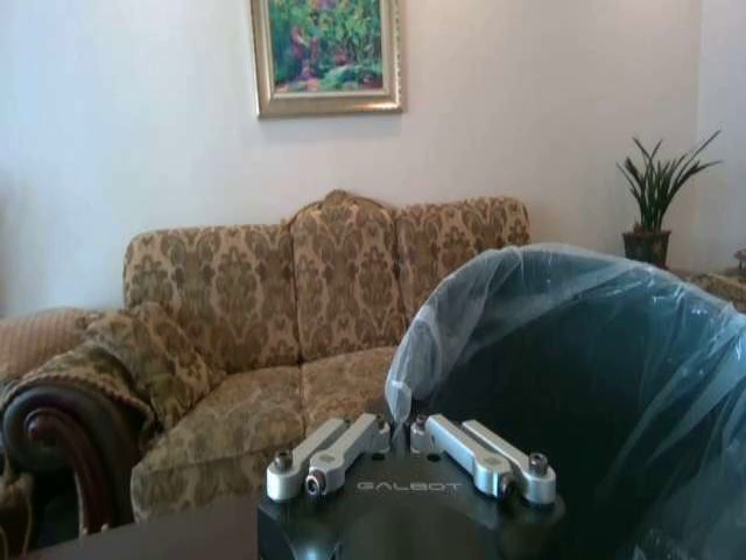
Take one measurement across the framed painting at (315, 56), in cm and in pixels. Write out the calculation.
Physical size ≈ 78.9 cm
Edges: (254, 59), (400, 52)
Apparent size = sqrt((400 - 254)^2 + (59 - 52)^2) = 146 px
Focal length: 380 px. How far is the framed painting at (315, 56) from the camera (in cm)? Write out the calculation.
Depth = focal length * physical size / apparent size = 380 * 78.9 / 146 = 205.4 cm
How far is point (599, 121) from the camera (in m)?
2.483
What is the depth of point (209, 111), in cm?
196.6
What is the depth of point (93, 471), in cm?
113.8
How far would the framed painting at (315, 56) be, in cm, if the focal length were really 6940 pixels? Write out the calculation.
Depth = focal length * physical size / apparent size = 6940 * 78.9 / 146 = 3750.5 cm
